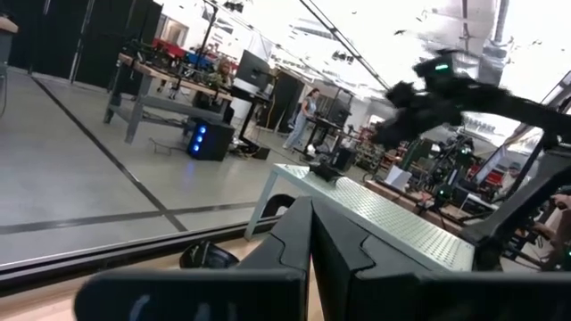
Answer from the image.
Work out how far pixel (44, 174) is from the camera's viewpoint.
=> Maybe 2.045 m.
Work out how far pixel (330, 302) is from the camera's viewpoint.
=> Maybe 0.076 m.
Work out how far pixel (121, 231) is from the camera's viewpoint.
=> Maybe 1.817 m.
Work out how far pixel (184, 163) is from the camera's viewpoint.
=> Maybe 3.467 m.
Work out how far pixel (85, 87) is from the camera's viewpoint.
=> Maybe 4.740 m.
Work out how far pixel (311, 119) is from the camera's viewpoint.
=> Maybe 5.159 m.
